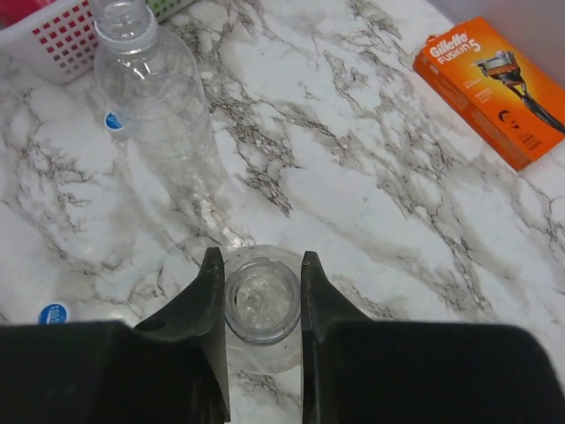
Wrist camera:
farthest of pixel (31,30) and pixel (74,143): pixel (74,143)
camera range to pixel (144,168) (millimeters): 369
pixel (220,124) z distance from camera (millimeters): 389
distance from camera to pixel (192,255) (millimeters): 338
